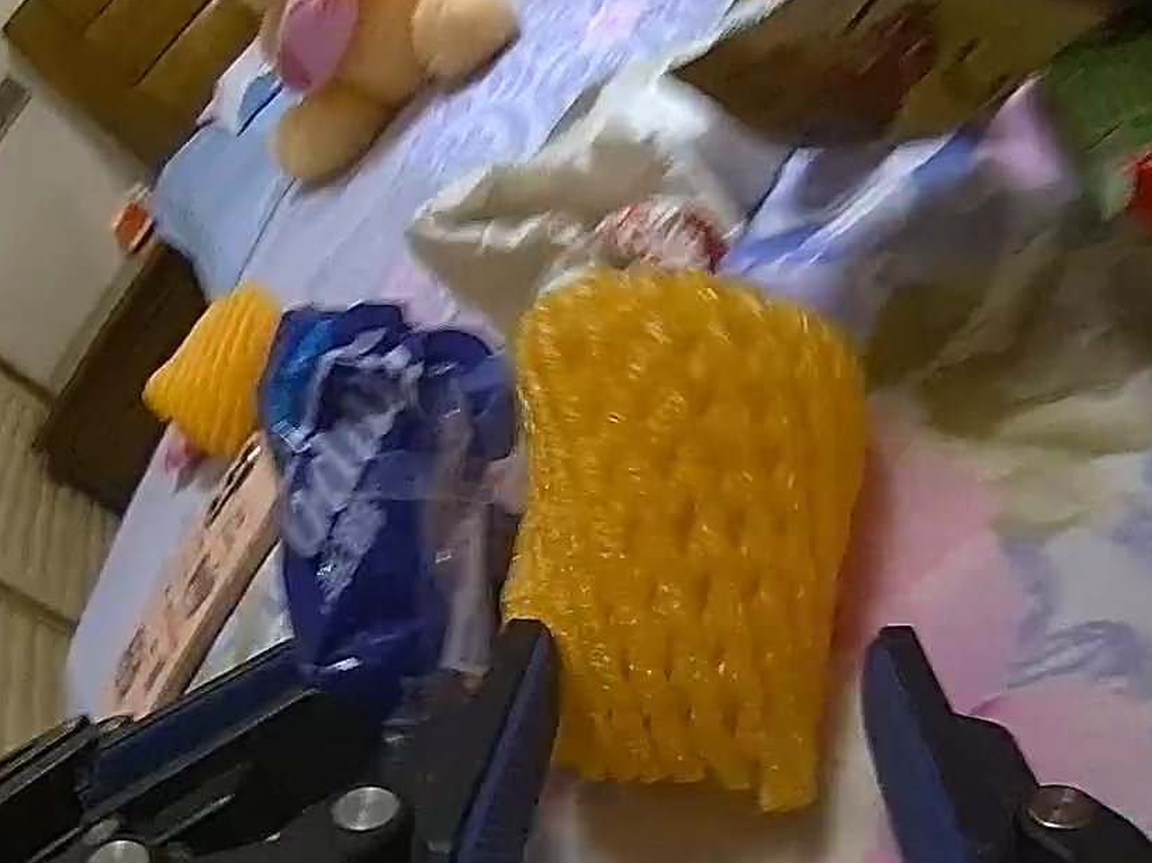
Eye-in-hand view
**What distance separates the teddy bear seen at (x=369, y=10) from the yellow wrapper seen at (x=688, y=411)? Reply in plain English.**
The yellow wrapper seen at (x=688, y=411) lies at a distance from the teddy bear seen at (x=369, y=10) of about 17.0 in.

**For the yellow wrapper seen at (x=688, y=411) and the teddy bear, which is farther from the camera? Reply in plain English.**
In this photo, of the yellow wrapper seen at (x=688, y=411) and the teddy bear, the more distant one is the teddy bear.

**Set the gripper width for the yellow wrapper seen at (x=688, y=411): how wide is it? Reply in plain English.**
The yellow wrapper seen at (x=688, y=411) is approximately 1.8 in in width.

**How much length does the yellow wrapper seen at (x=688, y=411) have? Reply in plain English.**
The longest visible dimension of the yellow wrapper seen at (x=688, y=411) is 3.0 in.

